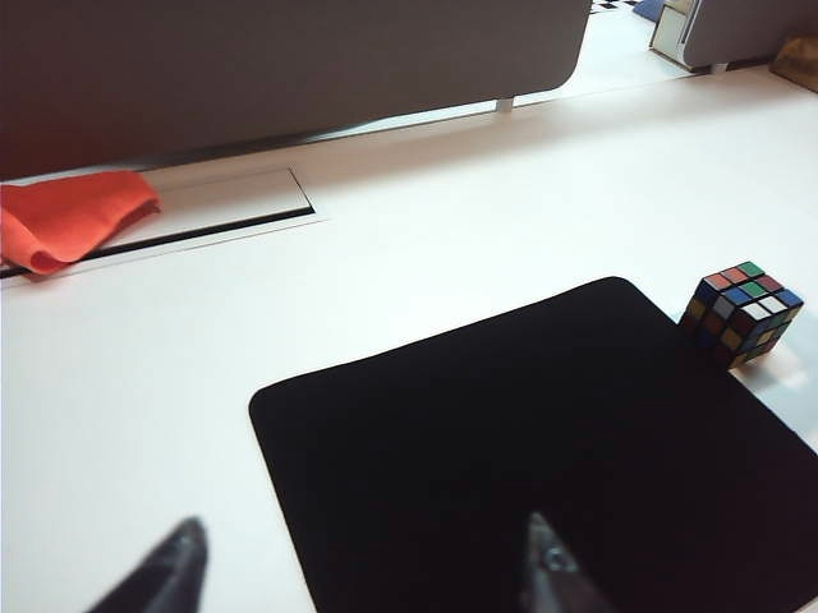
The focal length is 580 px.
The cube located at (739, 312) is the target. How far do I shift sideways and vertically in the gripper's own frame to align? 25.4cm right and 14.3cm down.
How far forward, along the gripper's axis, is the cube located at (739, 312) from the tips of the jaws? Approximately 33.3cm.
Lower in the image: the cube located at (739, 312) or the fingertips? The fingertips.
